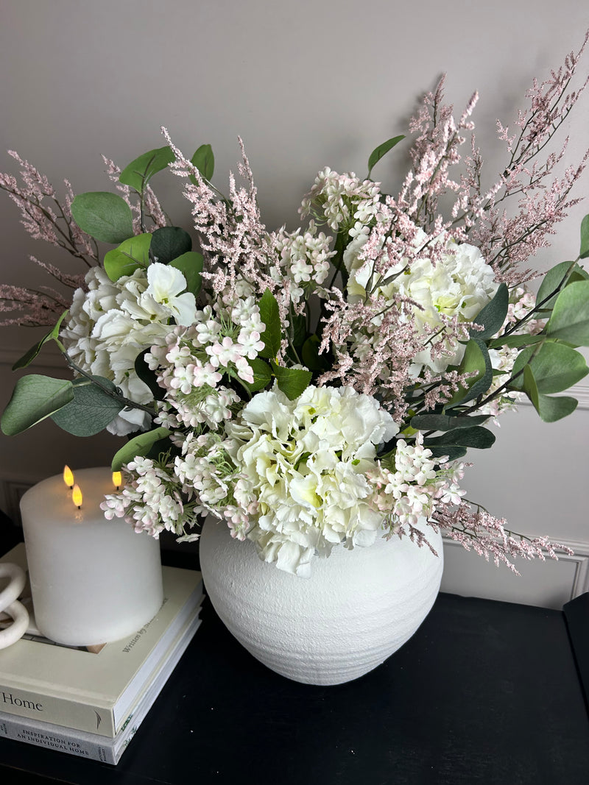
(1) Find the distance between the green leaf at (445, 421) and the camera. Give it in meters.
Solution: The green leaf at (445, 421) sits about 0.815 m away.
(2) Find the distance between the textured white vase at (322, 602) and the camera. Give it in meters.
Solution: The textured white vase at (322, 602) sits about 0.907 m away.
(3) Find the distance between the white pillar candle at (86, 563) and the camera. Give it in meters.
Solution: The white pillar candle at (86, 563) sits about 0.980 m away.
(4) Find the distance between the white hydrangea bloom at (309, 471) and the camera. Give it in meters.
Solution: The white hydrangea bloom at (309, 471) sits about 0.802 m away.
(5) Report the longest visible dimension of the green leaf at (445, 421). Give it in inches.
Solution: close to 2.8 in
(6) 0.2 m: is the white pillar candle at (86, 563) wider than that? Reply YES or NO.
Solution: NO.
